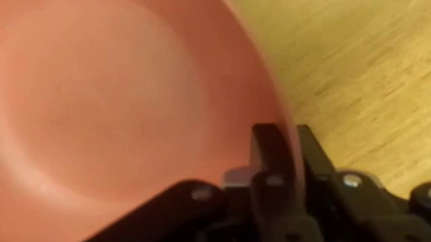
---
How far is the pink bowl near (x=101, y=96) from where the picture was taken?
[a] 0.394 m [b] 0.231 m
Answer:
[b] 0.231 m
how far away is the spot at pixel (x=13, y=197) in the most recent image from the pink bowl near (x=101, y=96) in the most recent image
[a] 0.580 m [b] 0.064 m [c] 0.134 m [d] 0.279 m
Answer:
[b] 0.064 m
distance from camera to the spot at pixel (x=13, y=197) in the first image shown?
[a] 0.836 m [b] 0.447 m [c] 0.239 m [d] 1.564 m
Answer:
[c] 0.239 m
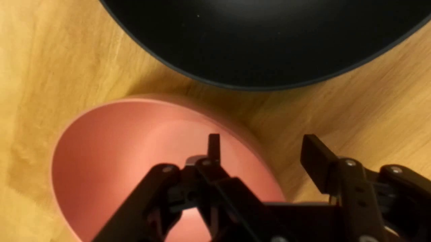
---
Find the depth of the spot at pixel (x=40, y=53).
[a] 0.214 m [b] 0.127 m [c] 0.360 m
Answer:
[a] 0.214 m
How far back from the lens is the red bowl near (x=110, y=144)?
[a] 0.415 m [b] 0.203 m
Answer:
[b] 0.203 m
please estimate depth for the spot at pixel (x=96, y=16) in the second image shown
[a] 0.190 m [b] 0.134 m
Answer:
[a] 0.190 m
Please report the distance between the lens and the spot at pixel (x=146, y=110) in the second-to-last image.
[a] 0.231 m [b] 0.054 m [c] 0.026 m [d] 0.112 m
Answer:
[a] 0.231 m
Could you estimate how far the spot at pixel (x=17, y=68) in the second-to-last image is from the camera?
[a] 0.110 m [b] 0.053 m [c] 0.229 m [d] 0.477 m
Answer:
[c] 0.229 m
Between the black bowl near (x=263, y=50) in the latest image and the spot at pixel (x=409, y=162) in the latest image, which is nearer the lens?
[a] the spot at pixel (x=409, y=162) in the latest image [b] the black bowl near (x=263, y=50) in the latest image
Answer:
[b] the black bowl near (x=263, y=50) in the latest image
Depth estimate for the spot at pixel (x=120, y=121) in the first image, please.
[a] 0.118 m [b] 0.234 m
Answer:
[b] 0.234 m
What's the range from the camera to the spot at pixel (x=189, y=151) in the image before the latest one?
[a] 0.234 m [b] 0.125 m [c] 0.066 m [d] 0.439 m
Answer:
[a] 0.234 m
